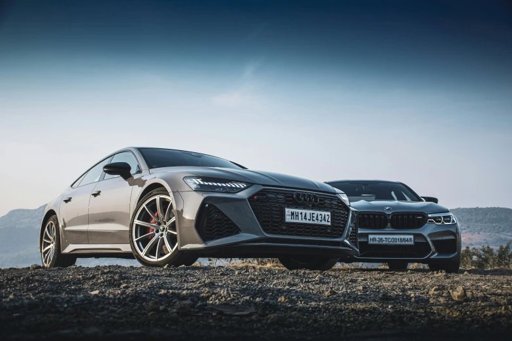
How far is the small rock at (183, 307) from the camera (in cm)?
257.5
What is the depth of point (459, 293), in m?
3.516
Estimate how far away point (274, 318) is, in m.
2.535
